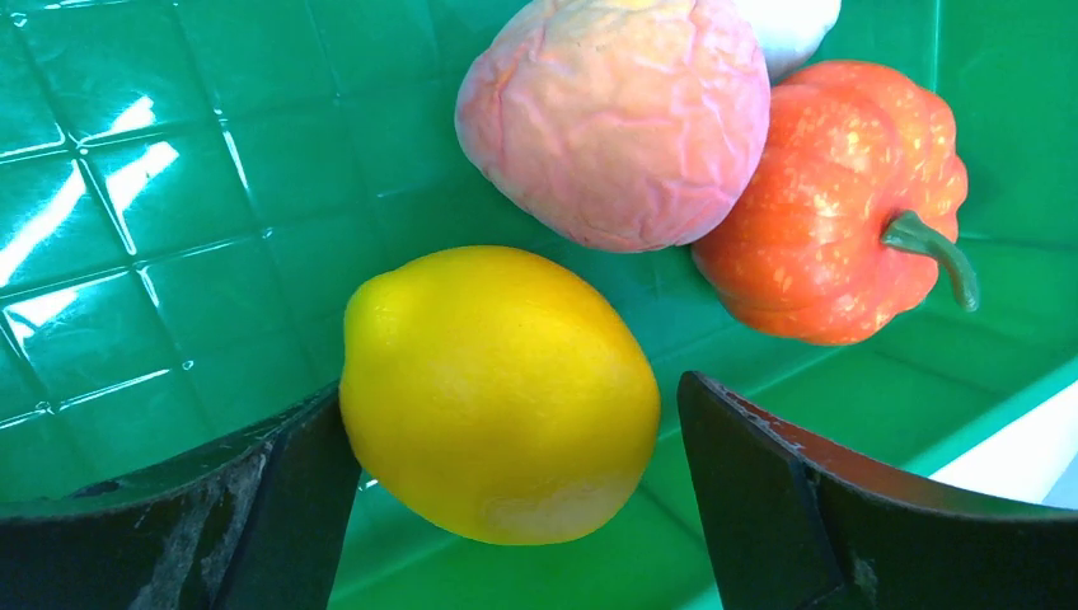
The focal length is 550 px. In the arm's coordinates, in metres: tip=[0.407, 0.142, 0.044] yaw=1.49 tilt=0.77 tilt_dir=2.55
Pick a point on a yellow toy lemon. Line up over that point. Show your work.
Yellow toy lemon: pixel (500, 388)
Where the gripper would land: (524, 384)
Offset right in the image ≈ -0.022 m
Offset up in the image ≈ 0.014 m
Image right, in the arm's axes = (cos(yaw), sin(yaw)) = (cos(1.49), sin(1.49)) = (0.081, 0.997)
Image up, in the arm's axes = (-sin(yaw), cos(yaw)) = (-0.997, 0.081)
Move = offset right × image right + offset up × image up = -0.022 × (0.081, 0.997) + 0.014 × (-0.997, 0.081) = (-0.016, -0.021) m
Target = tip + move = (0.407, 0.142) + (-0.016, -0.021) = (0.391, 0.121) m
Length of the move = √((-0.016)² + (-0.021)²) = 0.026 m
Lined up to begin with (within 0.02 m)? 0.026 ≥ 0.02, so no
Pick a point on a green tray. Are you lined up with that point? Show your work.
Green tray: pixel (237, 170)
Where the gripper would land: (524, 384)
Offset right in the image ≈ -0.065 m
Offset up in the image ≈ 0.056 m
Image right, in the arm's axes = (cos(yaw), sin(yaw)) = (cos(1.49), sin(1.49)) = (0.081, 0.997)
Image up, in the arm's axes = (-sin(yaw), cos(yaw)) = (-0.997, 0.081)
Move = offset right × image right + offset up × image up = -0.065 × (0.081, 0.997) + 0.056 × (-0.997, 0.081) = (-0.061, -0.060) m
Target = tip + move = (0.407, 0.142) + (-0.061, -0.060) = (0.346, 0.082) m
Length of the move = √((-0.061)² + (-0.060)²) = 0.086 m
Lined up (within 0.02 m)? 0.086 ≥ 0.02, so no
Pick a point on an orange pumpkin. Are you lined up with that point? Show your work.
Orange pumpkin: pixel (825, 253)
Where the gripper would land: (524, 384)
Offset right in the image ≈ 0.069 m
Offset up in the image ≈ 0.036 m
Image right, in the arm's axes = (cos(yaw), sin(yaw)) = (cos(1.49), sin(1.49)) = (0.081, 0.997)
Image up, in the arm's axes = (-sin(yaw), cos(yaw)) = (-0.997, 0.081)
Move = offset right × image right + offset up × image up = 0.069 × (0.081, 0.997) + 0.036 × (-0.997, 0.081) = (-0.030, 0.072) m
Target = tip + move = (0.407, 0.142) + (-0.030, 0.072) = (0.377, 0.214) m
Length of the move = √((-0.030)² + 0.072²) = 0.078 m
Lined up (within 0.02 m)? 0.078 ≥ 0.02, so no
